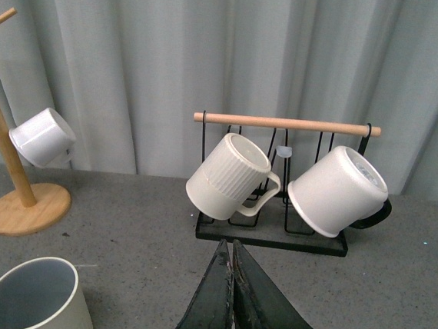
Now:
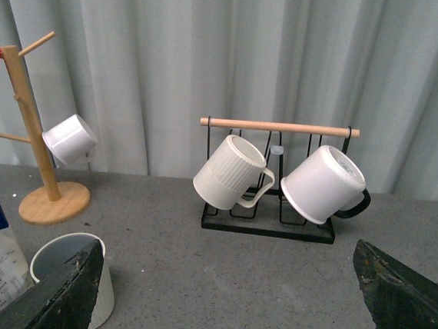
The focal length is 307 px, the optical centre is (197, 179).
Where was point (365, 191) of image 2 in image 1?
[387, 200]
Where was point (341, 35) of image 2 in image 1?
[359, 14]
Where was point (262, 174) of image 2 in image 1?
[266, 179]
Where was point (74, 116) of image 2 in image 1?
[47, 110]
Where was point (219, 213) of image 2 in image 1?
[216, 221]
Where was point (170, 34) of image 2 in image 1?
[158, 13]
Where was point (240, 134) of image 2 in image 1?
[240, 132]
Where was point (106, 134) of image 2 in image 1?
[88, 129]
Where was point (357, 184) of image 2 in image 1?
[379, 193]
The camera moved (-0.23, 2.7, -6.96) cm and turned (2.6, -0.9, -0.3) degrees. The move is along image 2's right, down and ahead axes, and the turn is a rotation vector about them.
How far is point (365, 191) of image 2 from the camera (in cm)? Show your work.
In image 1: (387, 200)
Lens distortion: small
With the camera's turn undone = (387, 200) rotated by (-2.6, 0.9, 0.3) degrees = (394, 215)
Disparity in x = 394 - 365 = 29 px
Pixels from centre = 394 - 197 = 197 px
Depth = (focal length × move right - pixels from centre × move ahead) / disparity = (307 × (-0.23) - 197 × (-6.96)) / 29 = (-70.61 - (-1371.12)) / 29 = 1300.51 / 29 = 44.8 cm
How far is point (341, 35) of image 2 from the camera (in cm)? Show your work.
In image 1: (359, 14)
Lens distortion: small
With the camera's turn undone = (359, 14) rotated by (-2.6, 0.9, 0.3) degrees = (362, 31)
Disparity in x = 362 - 341 = 21 px
Pixels from centre = 362 - 197 = 165 px
Depth = (focal length × move right - pixels from centre × move ahead) / disparity = (307 × (-0.23) - 165 × (-6.96)) / 21 = (-70.61 - (-1148.4)) / 21 = 1077.79 / 21 = 51.3 cm
